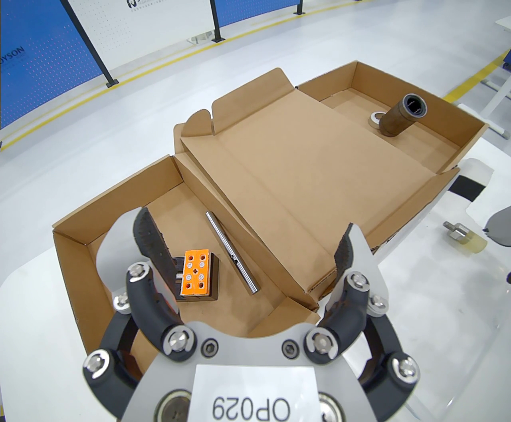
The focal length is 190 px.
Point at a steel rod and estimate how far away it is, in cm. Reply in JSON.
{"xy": [231, 252], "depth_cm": 28.7}
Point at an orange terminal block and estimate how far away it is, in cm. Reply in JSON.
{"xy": [195, 273], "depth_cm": 23.7}
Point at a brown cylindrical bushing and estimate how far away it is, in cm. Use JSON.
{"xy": [403, 113], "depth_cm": 33.8}
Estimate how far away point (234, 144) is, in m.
0.344
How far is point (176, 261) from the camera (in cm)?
27.2
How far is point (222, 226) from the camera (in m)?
0.320
